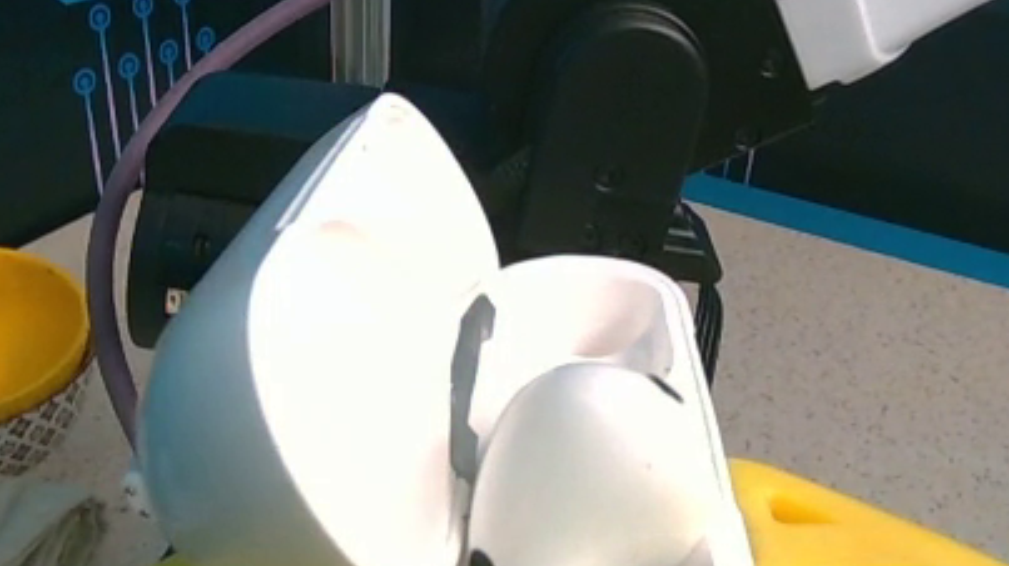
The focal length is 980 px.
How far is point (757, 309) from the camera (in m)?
0.614
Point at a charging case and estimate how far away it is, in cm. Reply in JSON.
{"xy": [334, 381], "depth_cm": 6.1}
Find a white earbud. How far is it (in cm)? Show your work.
Location: (597, 494)
Opposite edges: (478, 480), (689, 550)
Size in the image = √((689 − 478)² + (550 − 480)²) = 222 px
True size ≈ 1.5 cm
Distance = focal length × true size ÷ size in the image = 980 × 1.5 ÷ 222 = 6.6 cm
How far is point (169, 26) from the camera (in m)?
0.689
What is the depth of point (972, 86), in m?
0.696
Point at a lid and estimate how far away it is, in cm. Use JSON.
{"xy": [374, 269], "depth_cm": 7.4}
